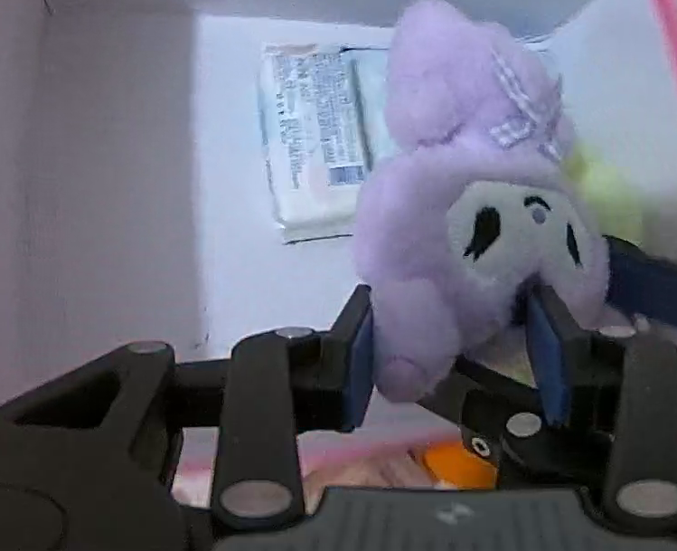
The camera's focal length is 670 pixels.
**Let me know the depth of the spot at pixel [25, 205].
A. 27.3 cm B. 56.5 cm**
A. 27.3 cm

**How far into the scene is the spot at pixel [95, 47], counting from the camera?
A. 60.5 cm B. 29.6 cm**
B. 29.6 cm

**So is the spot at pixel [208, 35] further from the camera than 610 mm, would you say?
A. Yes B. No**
B. No

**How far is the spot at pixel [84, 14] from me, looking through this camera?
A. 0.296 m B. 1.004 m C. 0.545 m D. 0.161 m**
A. 0.296 m

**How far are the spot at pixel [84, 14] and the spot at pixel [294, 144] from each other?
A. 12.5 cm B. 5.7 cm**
A. 12.5 cm

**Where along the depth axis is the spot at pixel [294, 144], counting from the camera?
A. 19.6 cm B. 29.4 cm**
B. 29.4 cm

